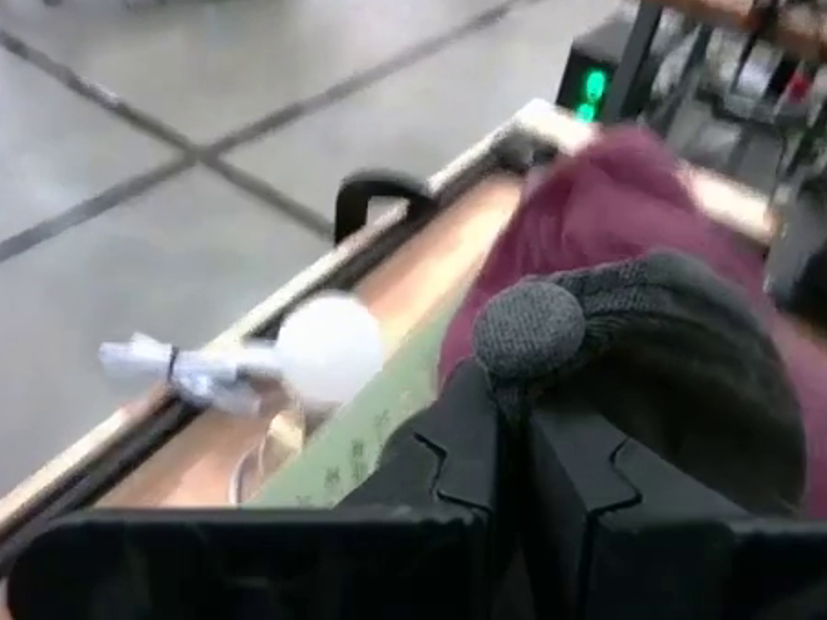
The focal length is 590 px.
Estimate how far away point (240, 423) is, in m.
0.41
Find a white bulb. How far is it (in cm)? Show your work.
Pixel: (328, 346)
Endpoints: (289, 388), (367, 310)
Size in the image = sqrt((367 - 289)**2 + (388 - 310)**2) = 110 px
Real size ~ 5.8 cm
Depth = focal length * real size / size in the image = 590 * 5.8 / 110 = 31.1 cm
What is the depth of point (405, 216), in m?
0.57
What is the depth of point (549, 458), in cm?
7.3
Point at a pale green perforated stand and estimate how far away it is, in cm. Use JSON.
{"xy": [333, 465], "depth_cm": 23.3}
